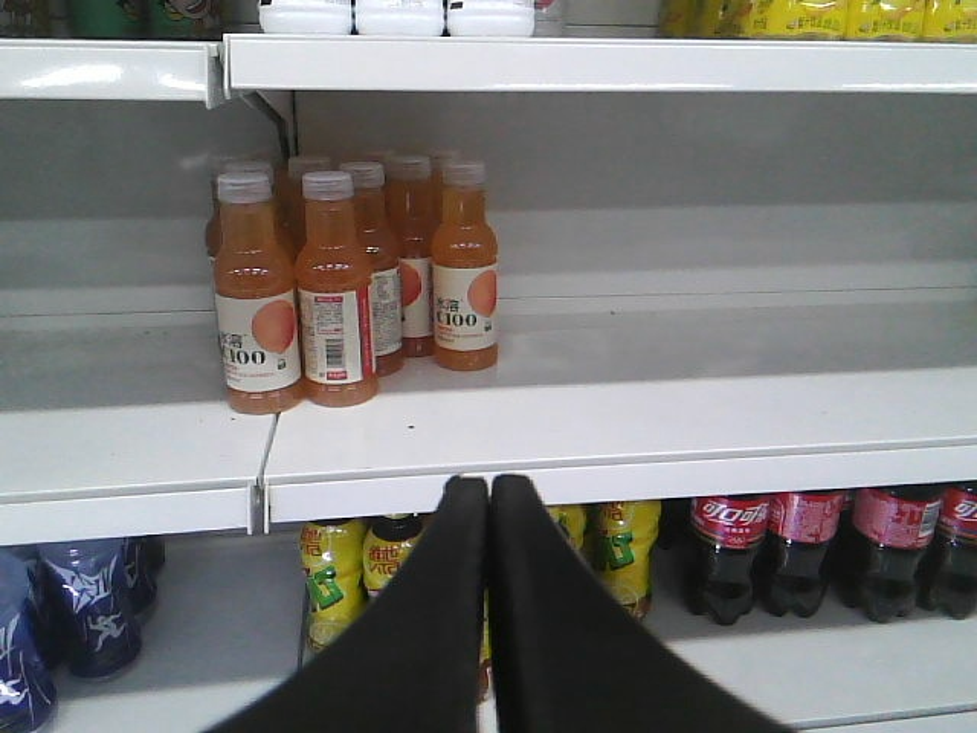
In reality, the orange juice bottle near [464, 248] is 6.0 cm wide.
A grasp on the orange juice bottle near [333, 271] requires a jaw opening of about 5.6 cm.
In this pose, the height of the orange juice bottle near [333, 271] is 19.0 cm.
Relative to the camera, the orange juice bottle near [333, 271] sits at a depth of 61.9 cm.
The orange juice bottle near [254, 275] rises 19.1 cm from the shelf.
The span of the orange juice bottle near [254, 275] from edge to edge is 6.0 cm.
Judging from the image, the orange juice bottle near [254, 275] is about 19.9 cm long.
